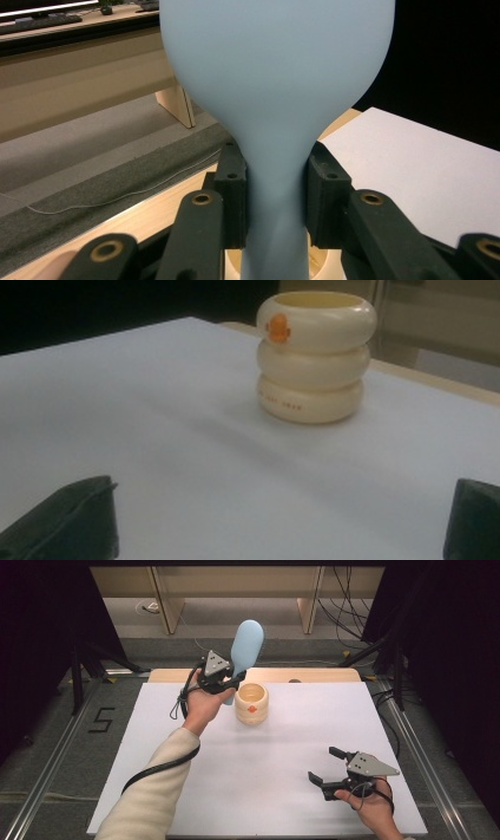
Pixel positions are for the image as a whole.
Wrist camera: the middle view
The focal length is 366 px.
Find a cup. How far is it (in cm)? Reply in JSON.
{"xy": [315, 355], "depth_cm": 29.5}
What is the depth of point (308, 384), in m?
0.307
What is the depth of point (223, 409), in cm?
35.6
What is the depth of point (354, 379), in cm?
31.6
